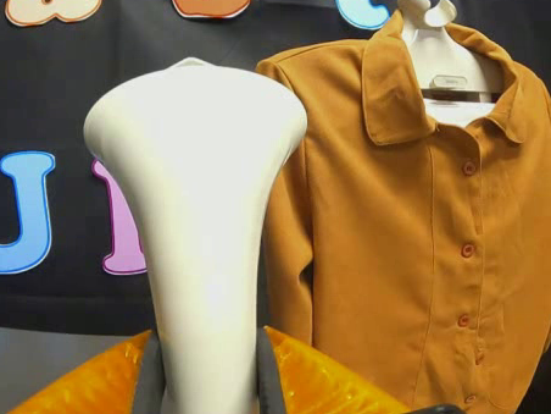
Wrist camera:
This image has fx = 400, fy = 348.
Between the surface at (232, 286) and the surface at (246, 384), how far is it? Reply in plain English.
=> About 1.6 inches, straight-line.
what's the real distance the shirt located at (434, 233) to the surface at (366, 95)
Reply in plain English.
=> It comes to 7.1 inches.
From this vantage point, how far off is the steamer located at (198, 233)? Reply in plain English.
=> Its depth is about 4.9 inches.
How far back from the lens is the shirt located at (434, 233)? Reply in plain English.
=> The shirt located at (434, 233) sits about 16.1 inches away.
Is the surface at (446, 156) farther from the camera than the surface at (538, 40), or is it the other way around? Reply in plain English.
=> The more distant is the surface at (538, 40).
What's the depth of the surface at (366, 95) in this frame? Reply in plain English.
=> Approximately 15.0 inches.
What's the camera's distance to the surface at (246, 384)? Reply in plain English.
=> I'd estimate 4.8 inches.
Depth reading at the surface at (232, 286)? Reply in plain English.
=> It's roughly 5.0 inches from the lens.
